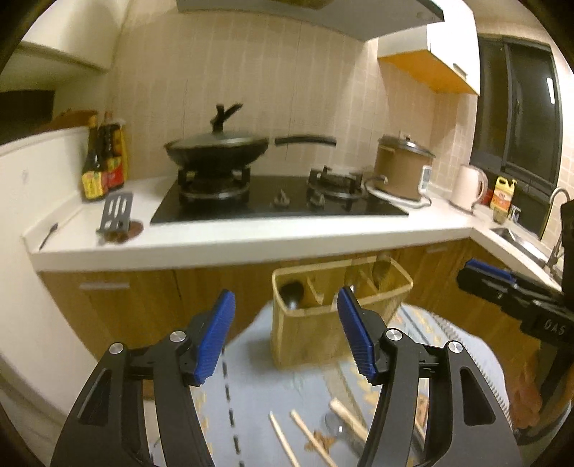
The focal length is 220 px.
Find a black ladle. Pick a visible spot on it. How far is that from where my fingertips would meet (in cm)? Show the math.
Where the fingertips would meet: pixel (286, 295), depth ~ 13.1 cm
Black ladle: pixel (292, 293), depth ~ 27.3 cm
Forward = object depth - fingertip depth = 27.3 - 13.1 = 14.2 cm
Right of the fingertips ~ 0.8 cm
Down from the fingertips ~ 3.5 cm
Straight-line distance = sqrt(forward**2 + right**2 + down**2) = sqrt(14.2**2 + 0.8**2 + 3.5**2) = 14.6 cm
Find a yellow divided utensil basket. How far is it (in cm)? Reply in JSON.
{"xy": [305, 338], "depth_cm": 24.7}
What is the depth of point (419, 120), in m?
1.019
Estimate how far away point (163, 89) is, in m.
0.622
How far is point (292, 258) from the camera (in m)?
0.443
